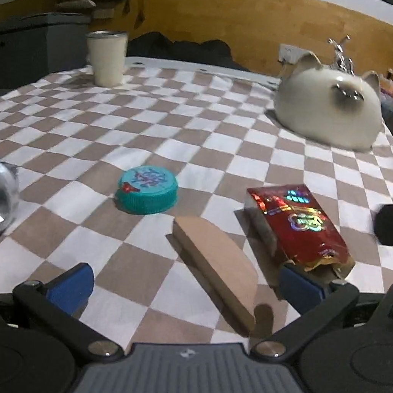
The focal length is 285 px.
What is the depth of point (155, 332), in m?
0.14
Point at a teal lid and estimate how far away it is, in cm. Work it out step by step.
Location: (148, 189)
Opposite edges: (117, 188), (177, 192)
Span in the image = sqrt((177 - 117)^2 + (192 - 188)^2) = 60 px
Physical span: about 4.8 cm
Distance = focal length * physical span / span in the image = 285 * 4.8 / 60 = 22.8 cm
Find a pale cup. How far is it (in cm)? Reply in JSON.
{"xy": [106, 59], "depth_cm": 46.9}
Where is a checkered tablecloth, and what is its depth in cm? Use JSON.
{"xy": [81, 135], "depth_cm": 32.3}
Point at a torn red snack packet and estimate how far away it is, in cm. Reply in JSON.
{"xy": [298, 226], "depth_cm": 17.9}
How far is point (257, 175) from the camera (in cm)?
27.7
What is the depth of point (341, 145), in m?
0.36
